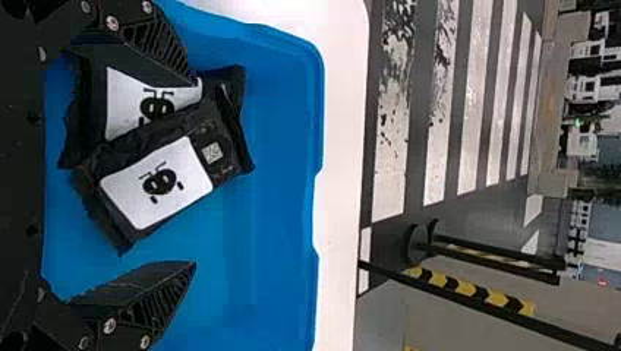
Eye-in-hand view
<question>Compared with the right side of the image, does the left side show less or more of the black pouch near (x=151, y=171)?</question>
<answer>more</answer>
<question>Does hugging the right side of the frame give more or less clearance from the black pouch than hugging the left side?</question>
<answer>more</answer>
